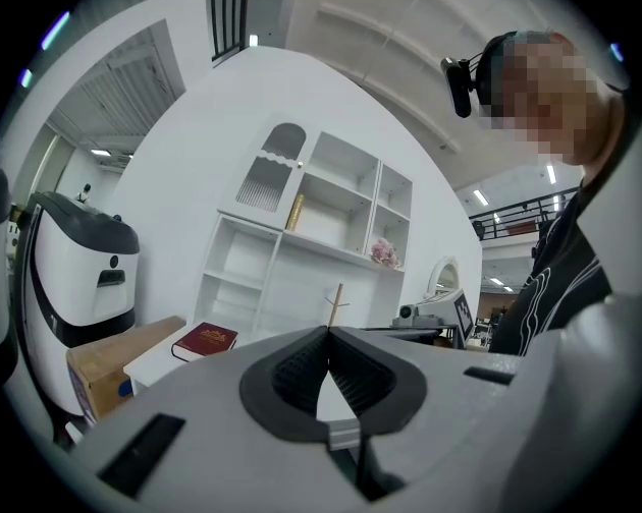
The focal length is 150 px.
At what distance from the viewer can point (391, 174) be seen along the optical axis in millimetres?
887

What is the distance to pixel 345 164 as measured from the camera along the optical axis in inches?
36.92

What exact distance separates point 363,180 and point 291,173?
0.54 meters

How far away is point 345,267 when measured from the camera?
0.98 m

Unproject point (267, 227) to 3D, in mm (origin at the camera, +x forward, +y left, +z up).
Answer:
(620, 224, 121)

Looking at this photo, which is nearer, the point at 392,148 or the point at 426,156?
the point at 392,148

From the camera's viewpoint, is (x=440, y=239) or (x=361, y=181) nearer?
(x=361, y=181)

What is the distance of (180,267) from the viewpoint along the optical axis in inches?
27.59

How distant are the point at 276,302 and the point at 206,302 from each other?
36.6 centimetres

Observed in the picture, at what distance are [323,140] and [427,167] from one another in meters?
1.31

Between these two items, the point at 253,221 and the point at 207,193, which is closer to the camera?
the point at 253,221

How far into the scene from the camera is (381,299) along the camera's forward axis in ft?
3.06

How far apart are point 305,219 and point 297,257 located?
23.4 centimetres

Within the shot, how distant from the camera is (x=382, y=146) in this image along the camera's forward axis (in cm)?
114.8

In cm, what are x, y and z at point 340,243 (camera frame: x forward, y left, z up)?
(96.4, -12.6, 8.1)

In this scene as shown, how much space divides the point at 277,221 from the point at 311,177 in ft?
0.96

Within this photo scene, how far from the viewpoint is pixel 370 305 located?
3.295ft

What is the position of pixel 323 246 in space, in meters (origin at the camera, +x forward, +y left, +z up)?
(0.727, -0.012, 0.046)

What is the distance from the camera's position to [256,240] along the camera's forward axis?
830 mm

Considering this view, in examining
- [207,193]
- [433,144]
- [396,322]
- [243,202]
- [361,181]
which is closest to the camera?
[396,322]

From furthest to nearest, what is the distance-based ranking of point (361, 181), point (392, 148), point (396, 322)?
1. point (392, 148)
2. point (361, 181)
3. point (396, 322)

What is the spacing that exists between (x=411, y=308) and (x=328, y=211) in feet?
2.77

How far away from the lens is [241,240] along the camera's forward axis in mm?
807
